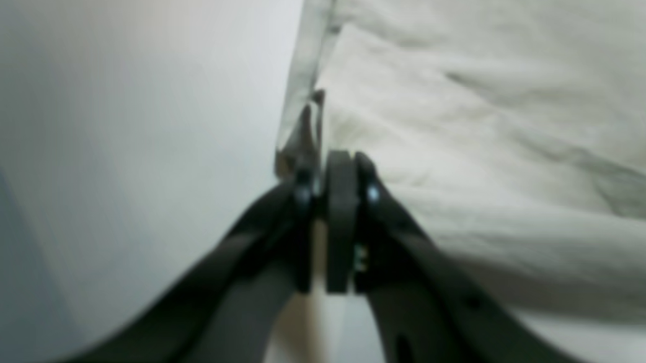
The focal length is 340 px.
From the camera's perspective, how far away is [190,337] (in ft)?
0.167

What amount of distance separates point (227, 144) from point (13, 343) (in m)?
0.151

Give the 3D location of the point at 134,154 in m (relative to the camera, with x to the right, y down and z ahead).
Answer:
(-0.099, -0.014, 0.178)

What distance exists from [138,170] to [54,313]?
0.086 meters

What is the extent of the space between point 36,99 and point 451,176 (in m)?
0.219

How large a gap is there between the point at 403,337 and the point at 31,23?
23.6 cm

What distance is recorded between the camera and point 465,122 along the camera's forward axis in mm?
171

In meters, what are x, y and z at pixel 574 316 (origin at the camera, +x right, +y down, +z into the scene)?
(0.134, 0.072, 0.174)

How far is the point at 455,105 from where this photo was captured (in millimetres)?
171

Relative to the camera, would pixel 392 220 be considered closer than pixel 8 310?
Yes

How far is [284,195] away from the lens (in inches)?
3.90

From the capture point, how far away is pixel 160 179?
17.8cm

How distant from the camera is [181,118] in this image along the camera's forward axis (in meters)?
0.180

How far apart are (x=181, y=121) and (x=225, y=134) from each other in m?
0.024

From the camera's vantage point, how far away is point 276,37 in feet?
0.605

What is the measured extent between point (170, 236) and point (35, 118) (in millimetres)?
95

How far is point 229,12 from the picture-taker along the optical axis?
0.185m

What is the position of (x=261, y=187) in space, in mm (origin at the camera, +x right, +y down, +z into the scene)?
(-32, 3, 179)

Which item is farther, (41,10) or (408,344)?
(41,10)

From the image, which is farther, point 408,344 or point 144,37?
point 144,37

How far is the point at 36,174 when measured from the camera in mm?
176
